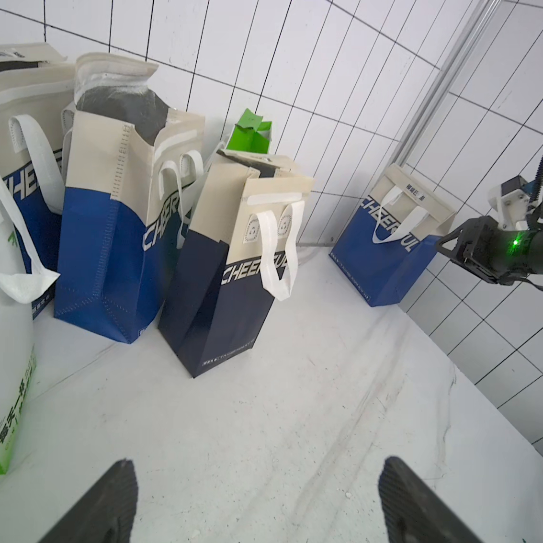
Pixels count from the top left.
Q: To get the white handle strap seen at (29, 138) straight ahead of the gripper, up or down in its camera view?
A: up
Q: Would the hand remain short of the white handle strap seen at (29, 138) following a 10 cm forward move along its axis? Yes or no?
A: yes
Q: In the left-right direction, how far is the white handle strap seen at (29, 138) from the fingers, in centimetres? Roughly is fine.
A: 22 cm left
